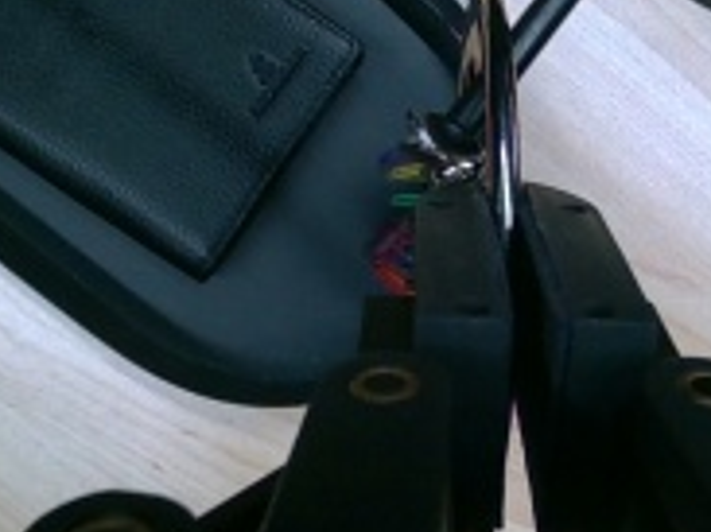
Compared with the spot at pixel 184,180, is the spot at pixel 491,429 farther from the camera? nope
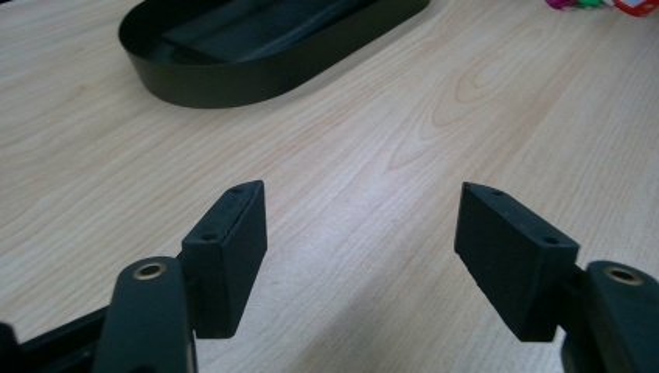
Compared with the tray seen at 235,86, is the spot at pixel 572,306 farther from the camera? nope
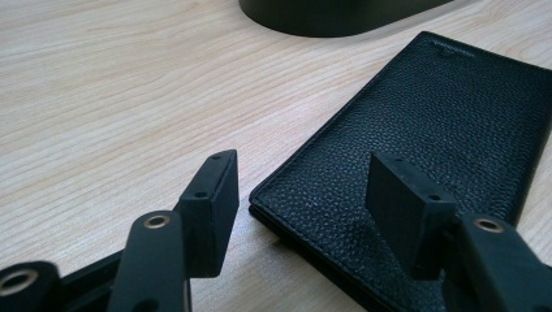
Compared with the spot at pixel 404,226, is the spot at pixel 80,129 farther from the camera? yep
